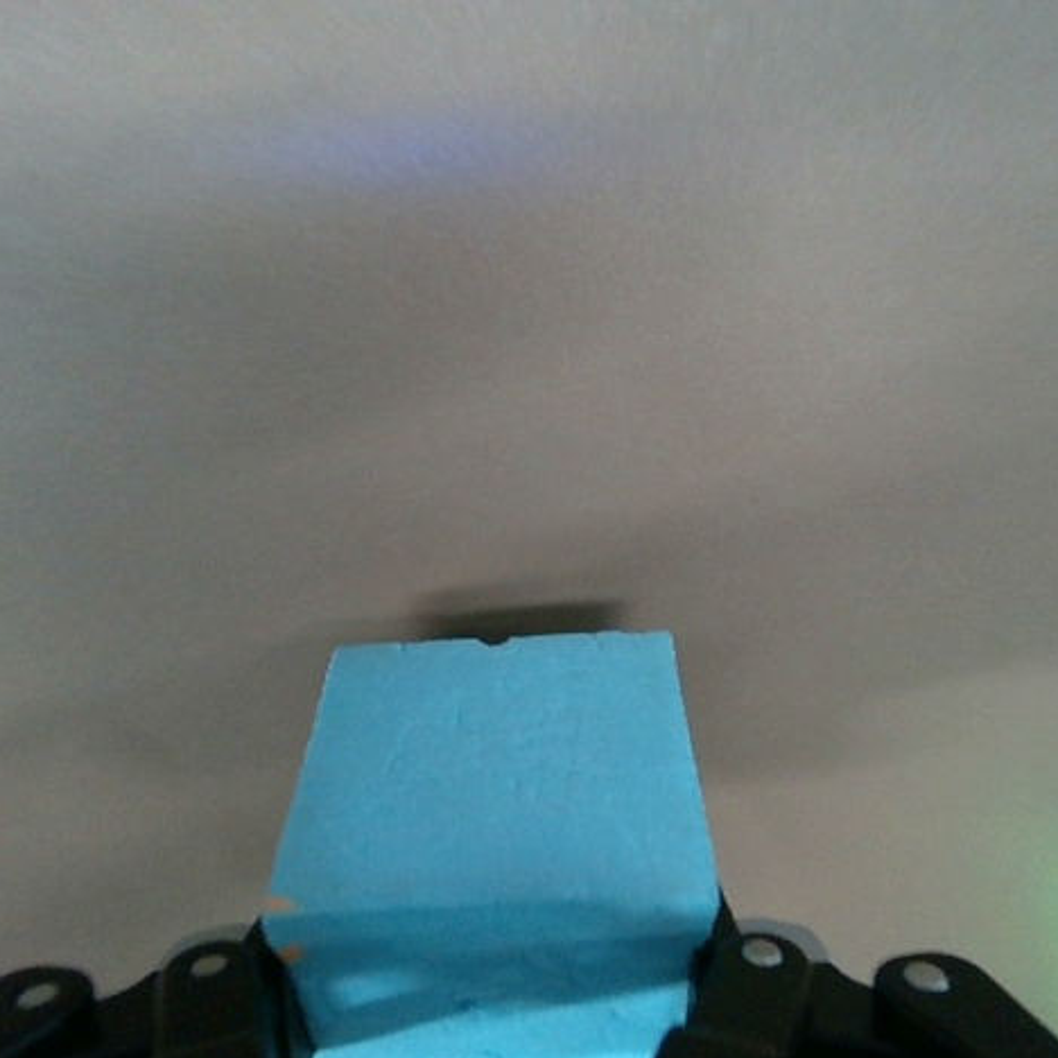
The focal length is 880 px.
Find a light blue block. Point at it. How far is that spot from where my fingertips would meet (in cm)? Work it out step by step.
Where the fingertips would meet: pixel (508, 864), depth ~ 16.4 cm
Light blue block: pixel (498, 869), depth ~ 12.2 cm
Ahead = object depth - fingertip depth = 12.2 - 16.4 = -4.2 cm
Right of the fingertips ~ 0.1 cm
Down from the fingertips ~ -1.5 cm
Total distance = sqrt(ahead**2 + right**2 + down**2) = sqrt((-4.2)**2 + 0.1**2 + (-1.5)**2) = 4.5 cm
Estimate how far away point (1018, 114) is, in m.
0.134
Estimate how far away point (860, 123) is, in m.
0.134
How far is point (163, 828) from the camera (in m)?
0.207
